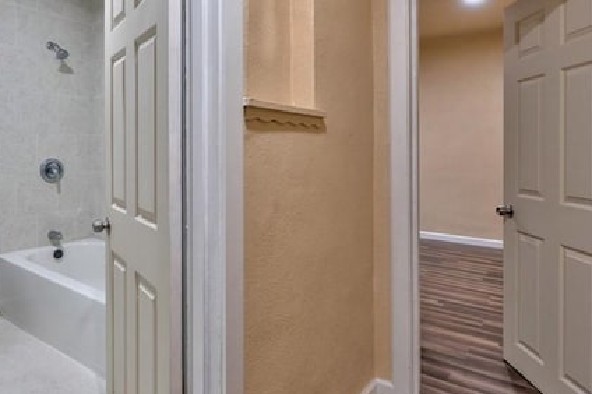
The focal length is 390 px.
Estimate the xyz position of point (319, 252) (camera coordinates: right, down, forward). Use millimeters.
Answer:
(70, 193, 1466)

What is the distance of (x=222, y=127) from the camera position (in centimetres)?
98

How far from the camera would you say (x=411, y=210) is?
1.88m

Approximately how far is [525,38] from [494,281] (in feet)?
7.60

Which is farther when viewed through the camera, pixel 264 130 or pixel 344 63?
pixel 344 63

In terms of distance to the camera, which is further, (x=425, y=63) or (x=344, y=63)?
(x=425, y=63)

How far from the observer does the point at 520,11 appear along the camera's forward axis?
2.12 meters

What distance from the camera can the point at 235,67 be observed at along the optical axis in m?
1.00

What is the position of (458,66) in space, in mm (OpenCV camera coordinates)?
(1925, -1604, 5006)

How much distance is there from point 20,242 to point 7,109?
959mm

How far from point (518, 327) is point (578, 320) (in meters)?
0.41

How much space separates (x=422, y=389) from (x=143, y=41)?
6.50ft

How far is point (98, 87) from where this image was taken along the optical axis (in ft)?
9.77

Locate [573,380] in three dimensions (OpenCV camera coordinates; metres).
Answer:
(1.14, 0.76, 1.94)

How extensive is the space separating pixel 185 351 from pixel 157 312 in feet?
0.46

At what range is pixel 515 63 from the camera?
2.16m

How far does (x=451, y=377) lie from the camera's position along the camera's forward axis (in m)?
2.19

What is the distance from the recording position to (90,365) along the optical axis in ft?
6.55

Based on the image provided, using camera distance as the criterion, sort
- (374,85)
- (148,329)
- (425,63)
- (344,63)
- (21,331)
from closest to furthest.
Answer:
1. (148,329)
2. (344,63)
3. (374,85)
4. (21,331)
5. (425,63)

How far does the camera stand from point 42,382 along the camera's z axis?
1861 mm

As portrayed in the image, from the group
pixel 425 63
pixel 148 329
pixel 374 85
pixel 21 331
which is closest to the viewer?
pixel 148 329

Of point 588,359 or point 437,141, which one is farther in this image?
point 437,141

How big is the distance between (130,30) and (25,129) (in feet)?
6.44
